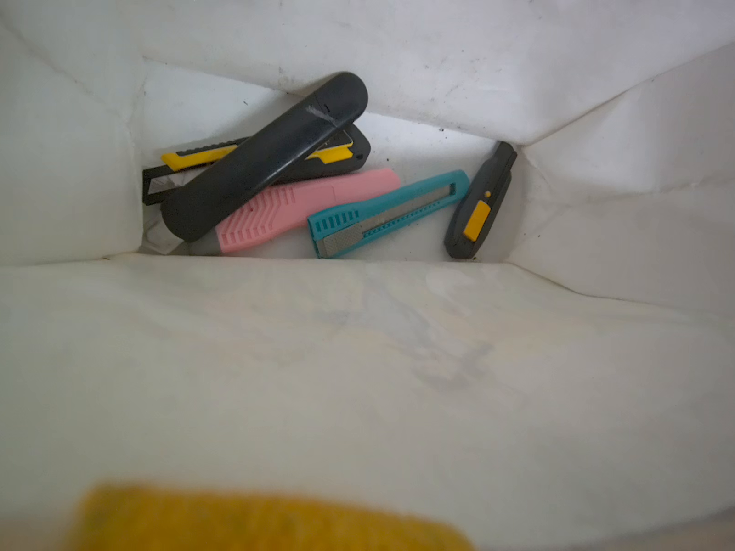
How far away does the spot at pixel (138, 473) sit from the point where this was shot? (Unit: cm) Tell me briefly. The distance from the camera to the spot at pixel (138, 473) is 6.0 cm.
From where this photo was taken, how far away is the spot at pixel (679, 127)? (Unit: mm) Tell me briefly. Looking through the camera, the spot at pixel (679, 127) is about 184 mm away.
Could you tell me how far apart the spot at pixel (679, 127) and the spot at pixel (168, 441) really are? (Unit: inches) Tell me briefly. Straight-line distance, the spot at pixel (679, 127) to the spot at pixel (168, 441): 10.8 in.
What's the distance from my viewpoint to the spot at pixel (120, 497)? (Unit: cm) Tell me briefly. The distance between the lens and the spot at pixel (120, 497) is 5.5 cm.
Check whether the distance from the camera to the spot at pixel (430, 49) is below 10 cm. No
